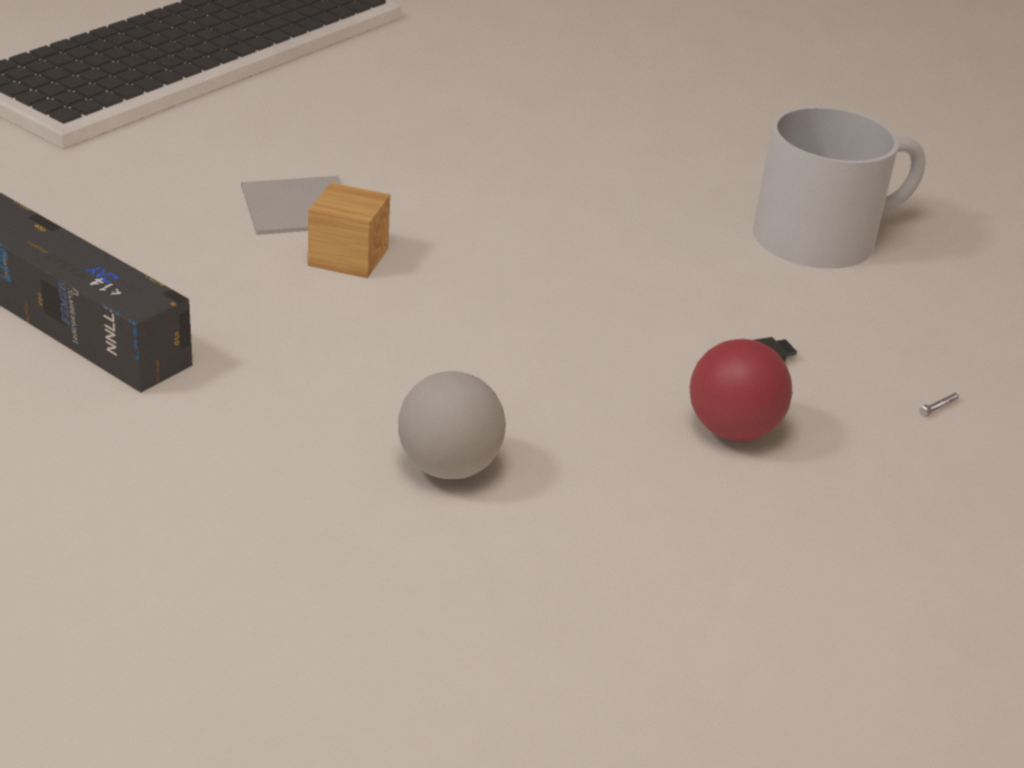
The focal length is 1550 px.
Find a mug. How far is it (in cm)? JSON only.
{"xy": [828, 192], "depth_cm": 100.1}
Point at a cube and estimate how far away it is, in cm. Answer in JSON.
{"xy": [348, 230], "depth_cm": 96.2}
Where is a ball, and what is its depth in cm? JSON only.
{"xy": [451, 425], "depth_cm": 78.4}
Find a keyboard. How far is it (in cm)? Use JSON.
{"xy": [168, 60], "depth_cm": 118.2}
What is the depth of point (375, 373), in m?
0.894
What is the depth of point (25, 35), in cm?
124.0
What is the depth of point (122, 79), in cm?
115.2
